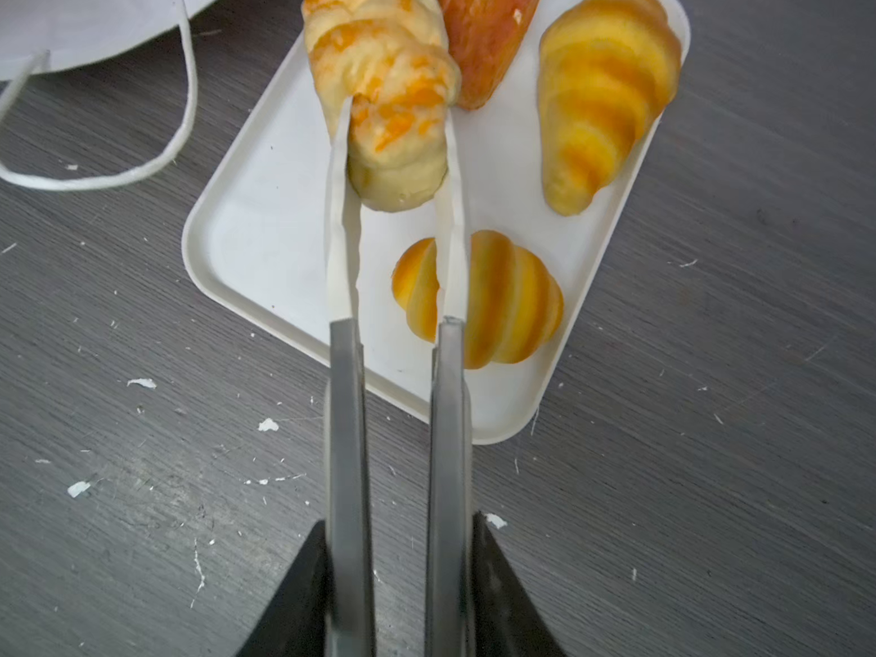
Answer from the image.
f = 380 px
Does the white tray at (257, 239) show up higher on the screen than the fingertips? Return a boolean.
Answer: True.
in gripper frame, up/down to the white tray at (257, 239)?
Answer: Up 26mm.
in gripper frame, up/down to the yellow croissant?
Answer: Up 99mm.
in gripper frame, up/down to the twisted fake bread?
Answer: Up 93mm.
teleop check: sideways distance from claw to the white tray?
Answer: Left 83mm.
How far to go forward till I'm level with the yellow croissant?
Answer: Roughly 174mm.
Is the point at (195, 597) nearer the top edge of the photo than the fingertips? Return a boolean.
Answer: False.
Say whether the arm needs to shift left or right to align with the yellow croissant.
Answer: Right.
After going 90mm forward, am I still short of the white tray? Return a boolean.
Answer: True
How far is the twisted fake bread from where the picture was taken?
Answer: Roughly 131mm.
